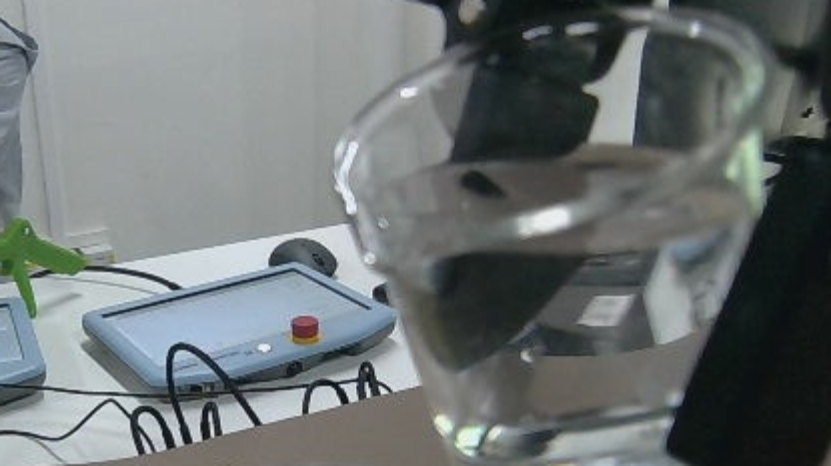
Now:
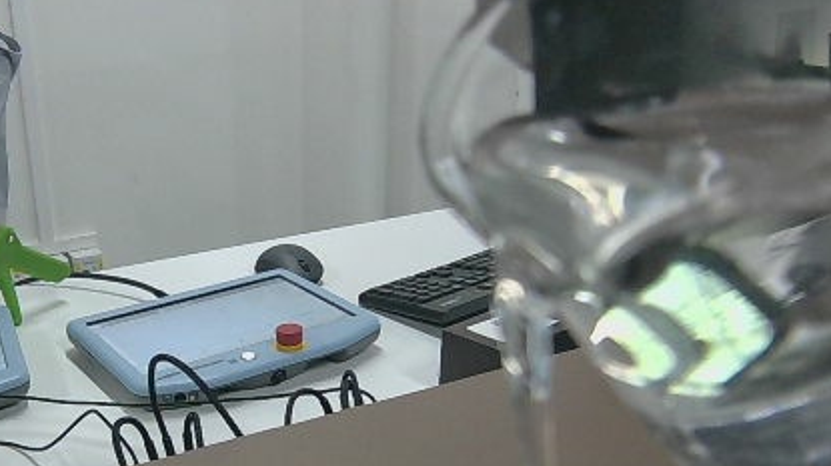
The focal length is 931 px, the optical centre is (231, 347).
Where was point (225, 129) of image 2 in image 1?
[236, 125]
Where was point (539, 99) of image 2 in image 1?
moved
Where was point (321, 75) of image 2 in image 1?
[332, 71]
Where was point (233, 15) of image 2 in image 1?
[245, 11]
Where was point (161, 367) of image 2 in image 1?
[179, 357]
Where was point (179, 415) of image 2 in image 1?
[196, 405]
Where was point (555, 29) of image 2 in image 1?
moved
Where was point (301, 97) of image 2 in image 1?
[312, 93]
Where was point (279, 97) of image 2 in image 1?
[290, 93]
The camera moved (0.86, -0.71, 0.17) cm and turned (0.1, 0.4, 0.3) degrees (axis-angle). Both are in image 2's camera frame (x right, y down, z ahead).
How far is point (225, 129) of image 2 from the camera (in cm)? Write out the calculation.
In image 1: (236, 125)
Lens distortion: small
With the camera's turn undone = (236, 125) rotated by (-0.1, -0.4, -0.3) degrees = (228, 127)
Parallax in x = 228 - 225 = 3 px, too small to triangulate
Estimated depth ≈ 269.0 cm
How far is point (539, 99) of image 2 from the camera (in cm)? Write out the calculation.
In image 1: it moved, so can't triangulate
Estimated depth ≈ 10.7 cm
